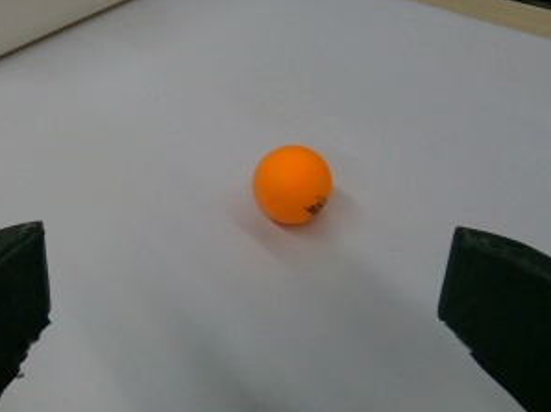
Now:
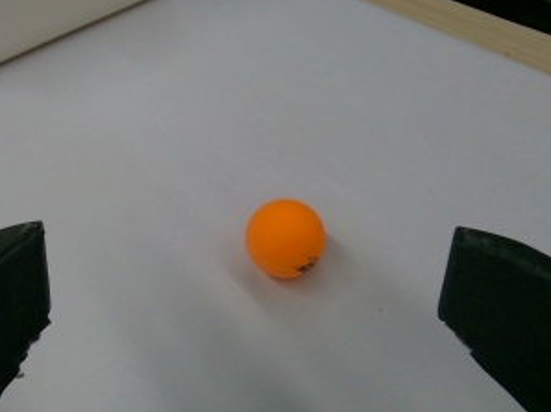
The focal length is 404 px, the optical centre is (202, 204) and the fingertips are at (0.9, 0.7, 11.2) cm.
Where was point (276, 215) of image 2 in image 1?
[283, 160]
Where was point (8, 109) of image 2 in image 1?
[10, 96]
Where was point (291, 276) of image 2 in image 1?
[298, 221]
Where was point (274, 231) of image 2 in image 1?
[281, 176]
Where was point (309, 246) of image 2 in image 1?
[317, 187]
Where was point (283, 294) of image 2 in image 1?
[293, 240]
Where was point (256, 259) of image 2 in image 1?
[263, 204]
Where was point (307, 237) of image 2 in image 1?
[314, 177]
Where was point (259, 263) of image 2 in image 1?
[267, 208]
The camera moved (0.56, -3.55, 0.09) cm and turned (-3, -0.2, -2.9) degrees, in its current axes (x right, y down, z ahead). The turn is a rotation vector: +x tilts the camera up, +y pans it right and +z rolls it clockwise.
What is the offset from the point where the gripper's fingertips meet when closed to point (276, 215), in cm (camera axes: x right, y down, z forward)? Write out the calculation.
Same point in image 1: (283, 160)
Lens distortion: small
Without the rotation = (283, 160) rotated by (3, 0.2, 2.9) degrees = (288, 143)
Parallax in y = 143 - 215 = -72 px
Pixels from centre = 143 - 204 = -61 px
Depth = (focal length * move down - pixels from centre * move ahead) / parallax = (404 * (-3.55) - (-61) * 0.09) / (-72) = (-1434.2 - (-5.49)) / (-72) = -1428.71 / (-72) = 19.8 cm
Right of the camera = (x - centre x) * depth / focal length = (276 - 202) * 19.8 / 404 = 3.6 cm
Down from the camera = (y - centre y) * depth / focal length = (215 - 204) * 19.8 / 404 = 0.5 cm
From the fingertips = (right, down, depth) - fingertips = (3.6, 0.5, 19.8) - (0.9, 0.7, 11.2) = (2.7, -0.2, 8.6) cm
If I closed now, would that point be between the fingertips? no
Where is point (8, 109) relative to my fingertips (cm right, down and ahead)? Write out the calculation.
Same point in image 1: (10, 96)
Lens distortion: small
Without the rotation = (10, 96) rotated by (3, 0.2, 2.9) degrees = (15, 63)
Parallax in y = 63 - 109 = -46 px
Pixels from centre = 63 - 204 = -141 px
Depth = (focal length * move down - pixels from centre * move ahead) / parallax = (404 * (-3.55) - (-141) * 0.09) / (-46) = (-1434.2 - (-12.69)) / (-46) = -1421.51 / (-46) = 30.9 cm
Right of the camera ~ -15.0 cm
Down from the camera ~ -7.3 cm
From the fingertips = (right, down, depth) - fingertips = (-15.0, -7.3, 30.9) - (0.9, 0.7, 11.2) = (-15.9, -8.0, 19.7) cm
If I closed now, would that point be between the fingertips? no
